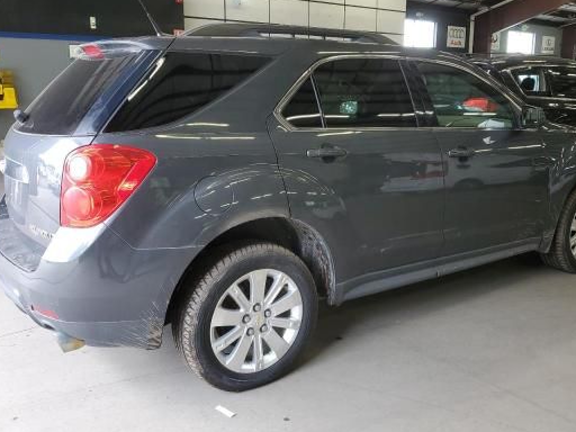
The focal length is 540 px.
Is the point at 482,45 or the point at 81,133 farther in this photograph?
the point at 482,45

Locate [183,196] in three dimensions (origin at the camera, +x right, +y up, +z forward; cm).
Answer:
(-39, 8, 205)

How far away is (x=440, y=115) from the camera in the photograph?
2.86m

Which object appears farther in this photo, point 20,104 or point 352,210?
point 20,104

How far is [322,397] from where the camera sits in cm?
232

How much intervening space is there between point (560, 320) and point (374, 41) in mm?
1906

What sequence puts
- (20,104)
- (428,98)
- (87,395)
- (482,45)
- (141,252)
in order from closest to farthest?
(141,252) → (87,395) → (428,98) → (20,104) → (482,45)

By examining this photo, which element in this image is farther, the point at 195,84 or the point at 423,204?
the point at 423,204

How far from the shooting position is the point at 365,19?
1419cm

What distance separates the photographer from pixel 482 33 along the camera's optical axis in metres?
19.5

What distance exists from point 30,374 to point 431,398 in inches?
71.6

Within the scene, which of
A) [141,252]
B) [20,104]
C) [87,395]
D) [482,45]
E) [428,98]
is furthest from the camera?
[482,45]

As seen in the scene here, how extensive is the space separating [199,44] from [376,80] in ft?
3.01

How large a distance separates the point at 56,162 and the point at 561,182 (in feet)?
9.74

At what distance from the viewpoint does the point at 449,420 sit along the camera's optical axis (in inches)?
84.3

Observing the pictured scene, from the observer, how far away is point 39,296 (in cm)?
205

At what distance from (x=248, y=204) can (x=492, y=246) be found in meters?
1.71

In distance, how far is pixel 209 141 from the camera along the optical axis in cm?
214

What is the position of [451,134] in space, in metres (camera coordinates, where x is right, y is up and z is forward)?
(0.89, 0.44, 2.86)

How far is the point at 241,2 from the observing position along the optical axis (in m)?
12.3

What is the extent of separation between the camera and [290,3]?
42.8 feet

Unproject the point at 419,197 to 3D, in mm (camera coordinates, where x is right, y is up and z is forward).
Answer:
(674, 96, 2724)

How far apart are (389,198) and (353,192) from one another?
0.77ft
